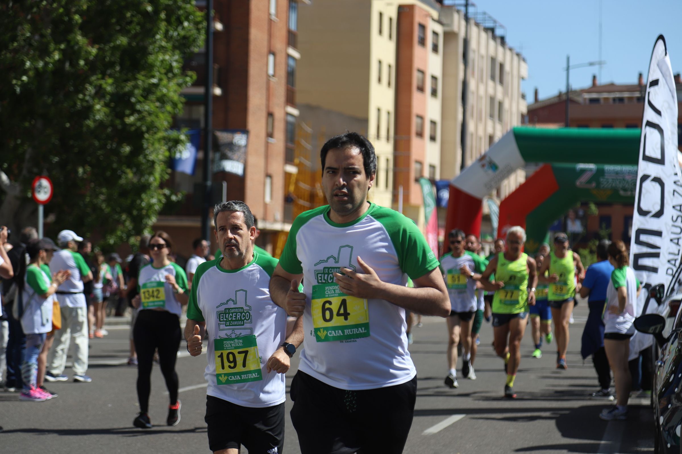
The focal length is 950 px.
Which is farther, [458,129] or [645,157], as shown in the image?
[458,129]

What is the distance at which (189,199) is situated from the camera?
1630 inches

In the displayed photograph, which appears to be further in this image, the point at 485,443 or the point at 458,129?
the point at 458,129

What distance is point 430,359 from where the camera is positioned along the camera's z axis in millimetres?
15531

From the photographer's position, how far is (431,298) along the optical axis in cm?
415

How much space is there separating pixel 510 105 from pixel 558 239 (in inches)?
2569

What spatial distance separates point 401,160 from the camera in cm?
5753

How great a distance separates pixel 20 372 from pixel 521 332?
6.02 meters

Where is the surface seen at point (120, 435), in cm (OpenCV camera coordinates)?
(-199, 188, 860)

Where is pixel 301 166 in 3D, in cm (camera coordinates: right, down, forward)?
(-203, -311, 4928)

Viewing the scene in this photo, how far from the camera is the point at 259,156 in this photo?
41844 mm

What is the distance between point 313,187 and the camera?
167ft

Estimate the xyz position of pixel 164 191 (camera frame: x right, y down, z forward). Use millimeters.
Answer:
(-4360, -887, 23547)

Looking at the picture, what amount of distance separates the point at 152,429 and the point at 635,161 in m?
11.2

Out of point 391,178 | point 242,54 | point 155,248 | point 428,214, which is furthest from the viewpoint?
point 391,178

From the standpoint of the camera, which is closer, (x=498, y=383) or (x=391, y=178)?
(x=498, y=383)

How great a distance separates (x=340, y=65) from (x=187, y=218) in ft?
59.7

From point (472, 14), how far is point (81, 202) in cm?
5149

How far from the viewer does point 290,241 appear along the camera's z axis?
4520mm

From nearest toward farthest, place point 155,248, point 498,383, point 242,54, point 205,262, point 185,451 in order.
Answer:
point 205,262 → point 185,451 → point 155,248 → point 498,383 → point 242,54

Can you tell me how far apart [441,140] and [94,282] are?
4557 centimetres

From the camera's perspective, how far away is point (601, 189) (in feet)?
72.4

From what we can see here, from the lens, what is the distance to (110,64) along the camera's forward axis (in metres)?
21.7
